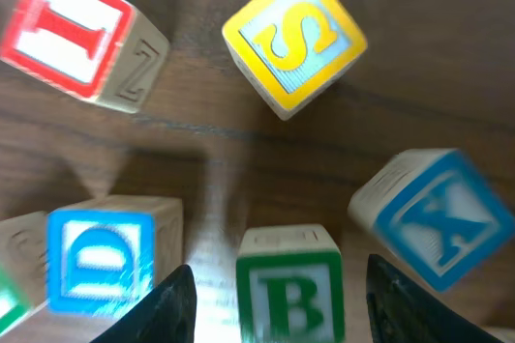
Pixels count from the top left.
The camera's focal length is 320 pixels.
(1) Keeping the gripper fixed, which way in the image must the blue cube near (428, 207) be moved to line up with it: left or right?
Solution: left
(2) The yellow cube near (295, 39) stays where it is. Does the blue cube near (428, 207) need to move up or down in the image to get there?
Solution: up
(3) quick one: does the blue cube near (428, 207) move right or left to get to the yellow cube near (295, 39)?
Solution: left
